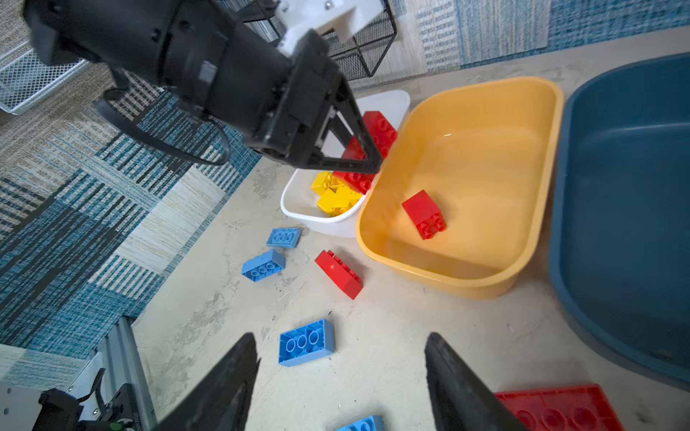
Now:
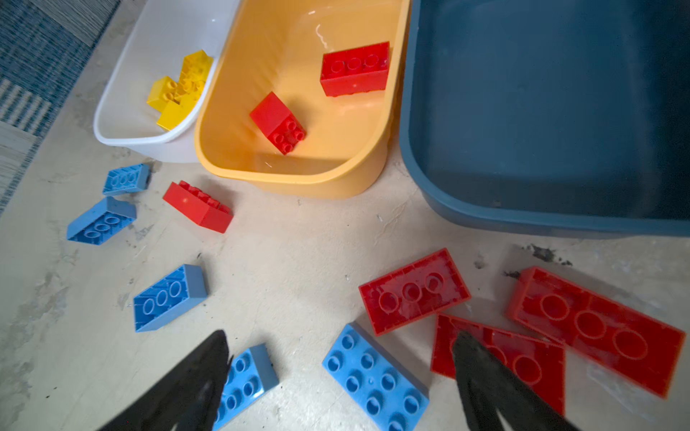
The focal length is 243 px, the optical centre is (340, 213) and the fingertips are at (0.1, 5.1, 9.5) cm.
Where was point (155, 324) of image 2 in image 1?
[292, 362]
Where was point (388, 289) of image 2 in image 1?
[525, 407]
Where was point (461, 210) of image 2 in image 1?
[621, 350]
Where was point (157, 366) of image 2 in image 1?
[283, 400]
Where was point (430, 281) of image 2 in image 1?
[578, 415]
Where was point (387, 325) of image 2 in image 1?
out of view
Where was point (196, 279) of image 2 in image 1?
[329, 334]
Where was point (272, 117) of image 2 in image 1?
[423, 211]
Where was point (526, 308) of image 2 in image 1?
out of view
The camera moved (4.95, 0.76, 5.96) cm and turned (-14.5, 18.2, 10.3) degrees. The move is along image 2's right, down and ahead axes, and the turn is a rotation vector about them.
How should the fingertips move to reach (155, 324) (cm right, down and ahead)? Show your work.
In image 1: (292, 362)
Lens distortion: small
With the camera's turn undone = (292, 362) rotated by (14.5, -18.2, -10.3) degrees = (238, 310)
Parallax in x = 238 - 155 = 83 px
Pixels from centre = 238 - 340 = -102 px
Depth = (focal length * move right - pixels from centre * move ahead) / parallax = (243 * 4.95 - (-102) * 5.96) / 83 = (1202.85 - (-607.92)) / 83 = 1810.77 / 83 = 21.8 cm
Right of the camera ≈ -16.7 cm
Down from the camera ≈ 9.3 cm
Offset = (right, down, depth) - fingertips = (-16.7, 9.3, 21.8) - (0.1, 5.1, 9.5) = (-16.8, 4.2, 12.3) cm
Between the fingers? no
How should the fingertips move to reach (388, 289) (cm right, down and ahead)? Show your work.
In image 1: (525, 407)
Lens distortion: small
With the camera's turn undone = (525, 407) rotated by (14.5, -18.2, -10.3) degrees = (428, 281)
Parallax in x = 428 - 388 = 40 px
Pixels from centre = 428 - 340 = 88 px
Depth = (focal length * move right - pixels from centre * move ahead) / parallax = (243 * 4.95 - 88 * 5.96) / 40 = (1202.85 - 524.48) / 40 = 678.37 / 40 = 17.0 cm
Right of the camera ≈ 3.3 cm
Down from the camera ≈ 4.9 cm
Offset = (right, down, depth) - fingertips = (3.3, 4.9, 17.0) - (0.1, 5.1, 9.5) = (3.2, -0.2, 7.5) cm
Between the fingers? no
